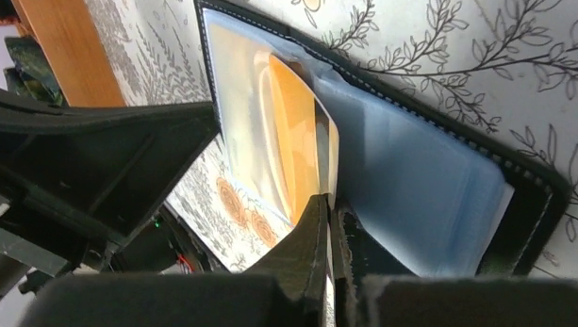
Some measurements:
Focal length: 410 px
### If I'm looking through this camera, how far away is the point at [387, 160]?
It's 12.1 cm away.

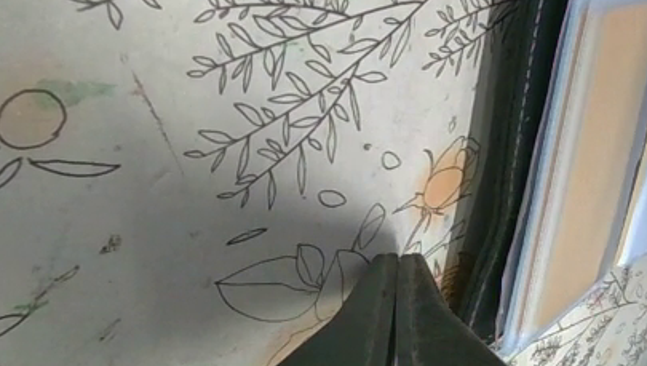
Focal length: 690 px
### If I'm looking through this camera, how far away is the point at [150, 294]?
It's 11.4 cm away.

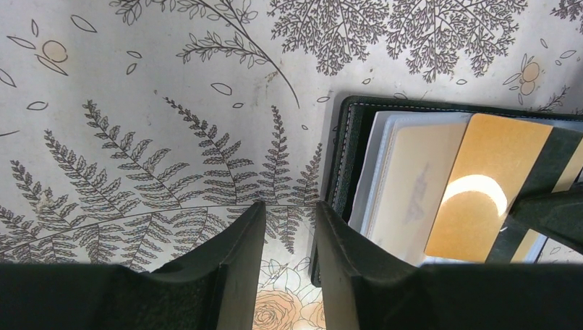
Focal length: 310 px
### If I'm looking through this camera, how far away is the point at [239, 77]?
It's 12.6 cm away.

